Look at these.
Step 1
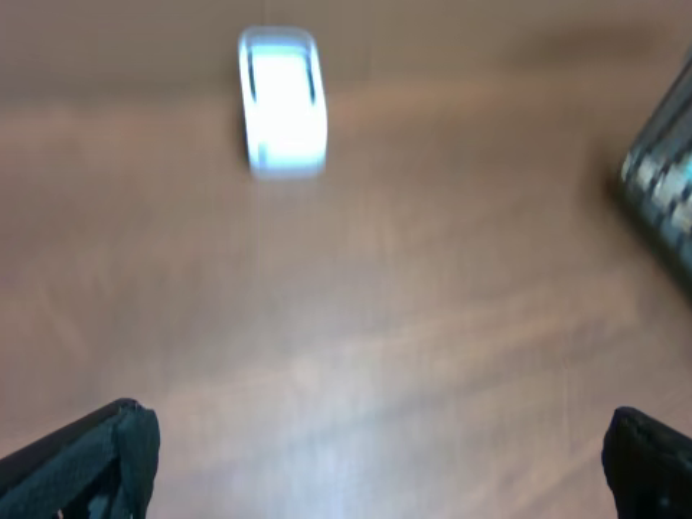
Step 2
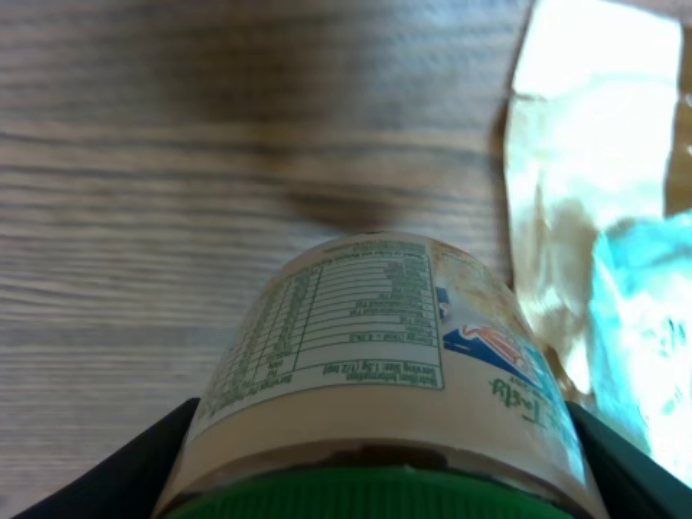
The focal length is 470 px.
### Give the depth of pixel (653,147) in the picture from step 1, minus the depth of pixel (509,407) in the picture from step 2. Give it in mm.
473

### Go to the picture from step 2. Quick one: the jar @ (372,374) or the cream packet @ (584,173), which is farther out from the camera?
cream packet

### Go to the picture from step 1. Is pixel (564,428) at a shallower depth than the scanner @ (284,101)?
Yep.

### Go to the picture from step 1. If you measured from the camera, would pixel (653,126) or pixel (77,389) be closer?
pixel (77,389)

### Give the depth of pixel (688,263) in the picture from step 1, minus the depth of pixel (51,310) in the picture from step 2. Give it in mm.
361

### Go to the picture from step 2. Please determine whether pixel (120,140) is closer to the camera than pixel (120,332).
Yep.

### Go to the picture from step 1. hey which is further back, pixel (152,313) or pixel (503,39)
pixel (503,39)

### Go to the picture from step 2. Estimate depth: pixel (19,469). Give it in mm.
210

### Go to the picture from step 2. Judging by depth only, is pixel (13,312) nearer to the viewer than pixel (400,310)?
Nope.

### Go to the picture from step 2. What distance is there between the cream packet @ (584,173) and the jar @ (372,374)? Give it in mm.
92

